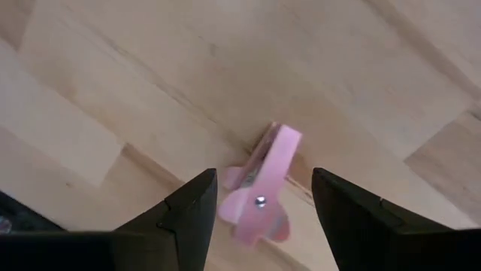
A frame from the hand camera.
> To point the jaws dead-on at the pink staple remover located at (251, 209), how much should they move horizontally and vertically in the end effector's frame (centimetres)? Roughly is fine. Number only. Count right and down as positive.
[-1, 1]
